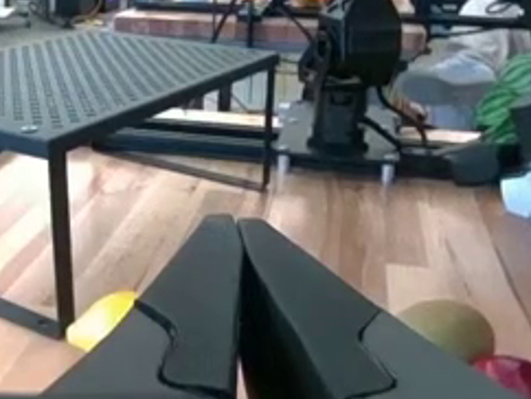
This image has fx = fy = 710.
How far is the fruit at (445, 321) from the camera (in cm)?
38.3
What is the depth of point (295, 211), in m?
0.674
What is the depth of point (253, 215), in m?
0.662
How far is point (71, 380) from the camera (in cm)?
6.1
